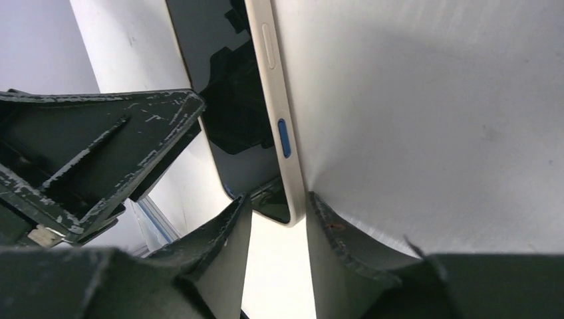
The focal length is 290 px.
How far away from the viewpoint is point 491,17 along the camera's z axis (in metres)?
0.072

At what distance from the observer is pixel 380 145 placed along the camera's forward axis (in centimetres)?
11.0

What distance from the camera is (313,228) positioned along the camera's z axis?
0.393 feet

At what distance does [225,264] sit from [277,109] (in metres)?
0.074

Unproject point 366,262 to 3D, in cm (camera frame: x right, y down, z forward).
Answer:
(1.8, 2.2, 6.2)

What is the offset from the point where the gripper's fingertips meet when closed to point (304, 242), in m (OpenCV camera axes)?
(0.015, 0.031, 0.025)

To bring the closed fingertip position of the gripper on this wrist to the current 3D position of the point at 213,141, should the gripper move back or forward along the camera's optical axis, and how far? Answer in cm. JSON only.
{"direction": "forward", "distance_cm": 3.8}

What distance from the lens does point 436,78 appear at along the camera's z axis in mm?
86

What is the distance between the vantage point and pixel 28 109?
0.424ft

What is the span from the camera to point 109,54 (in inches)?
11.77

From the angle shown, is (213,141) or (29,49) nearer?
(213,141)

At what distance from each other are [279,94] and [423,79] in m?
0.061

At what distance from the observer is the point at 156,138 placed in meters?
0.139

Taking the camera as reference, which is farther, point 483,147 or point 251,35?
point 251,35

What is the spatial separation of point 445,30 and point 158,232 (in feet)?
1.511

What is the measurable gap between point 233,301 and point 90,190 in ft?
0.282

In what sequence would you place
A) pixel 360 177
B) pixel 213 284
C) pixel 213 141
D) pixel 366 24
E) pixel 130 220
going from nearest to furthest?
pixel 213 284 < pixel 366 24 < pixel 360 177 < pixel 213 141 < pixel 130 220

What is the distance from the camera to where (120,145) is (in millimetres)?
134

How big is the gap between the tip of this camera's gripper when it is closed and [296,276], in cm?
8.1

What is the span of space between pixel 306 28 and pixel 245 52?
32mm

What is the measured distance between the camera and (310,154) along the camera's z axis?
0.140 m

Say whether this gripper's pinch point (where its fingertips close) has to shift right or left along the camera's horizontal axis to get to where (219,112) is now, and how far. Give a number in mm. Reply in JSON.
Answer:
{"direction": "left", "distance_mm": 35}

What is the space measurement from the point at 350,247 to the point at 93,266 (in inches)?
2.41

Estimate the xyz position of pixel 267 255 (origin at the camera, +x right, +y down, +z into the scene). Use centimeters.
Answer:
(-1.2, 7.2, 22.1)

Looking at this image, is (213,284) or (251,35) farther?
(251,35)

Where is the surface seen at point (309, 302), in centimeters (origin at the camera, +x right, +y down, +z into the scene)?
(1.9, 9.9, 20.2)

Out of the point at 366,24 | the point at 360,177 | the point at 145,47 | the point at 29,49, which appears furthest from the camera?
the point at 29,49
